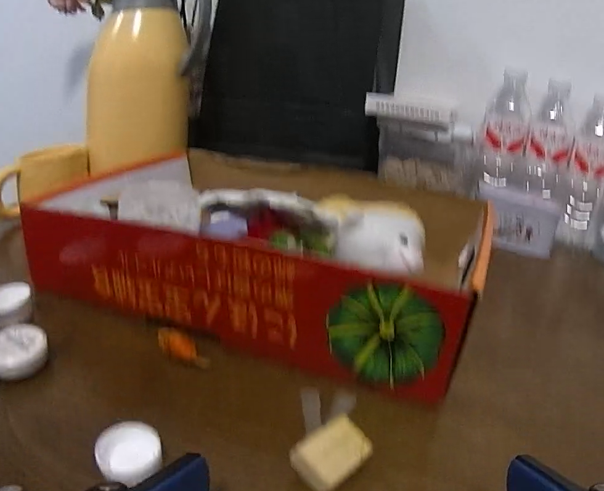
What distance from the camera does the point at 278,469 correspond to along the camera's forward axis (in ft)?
0.594

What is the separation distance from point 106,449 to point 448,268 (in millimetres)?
338

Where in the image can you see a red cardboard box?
[261, 299]

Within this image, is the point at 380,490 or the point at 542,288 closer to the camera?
the point at 380,490

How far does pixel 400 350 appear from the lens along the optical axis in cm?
22.0

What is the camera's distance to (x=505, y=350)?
0.948 feet

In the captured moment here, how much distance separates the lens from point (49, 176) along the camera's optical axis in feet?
1.619

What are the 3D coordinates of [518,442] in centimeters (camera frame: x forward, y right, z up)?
(20.1, 11.1, -9.8)

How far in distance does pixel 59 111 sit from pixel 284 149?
2.086 ft

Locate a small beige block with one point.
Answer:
[331,453]

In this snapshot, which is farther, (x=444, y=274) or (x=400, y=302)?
(x=444, y=274)

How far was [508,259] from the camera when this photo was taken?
477 mm

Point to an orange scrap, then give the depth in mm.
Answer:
[180,346], 251 mm

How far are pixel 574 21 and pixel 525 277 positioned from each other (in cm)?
40.3

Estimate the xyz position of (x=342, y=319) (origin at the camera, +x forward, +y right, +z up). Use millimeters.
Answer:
(227, 20, -37)

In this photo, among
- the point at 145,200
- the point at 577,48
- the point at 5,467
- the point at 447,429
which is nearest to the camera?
the point at 5,467

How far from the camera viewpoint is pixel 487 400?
0.235 meters

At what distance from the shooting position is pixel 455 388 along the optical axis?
0.243 metres

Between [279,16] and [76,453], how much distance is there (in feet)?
1.891

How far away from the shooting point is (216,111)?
64.8 centimetres
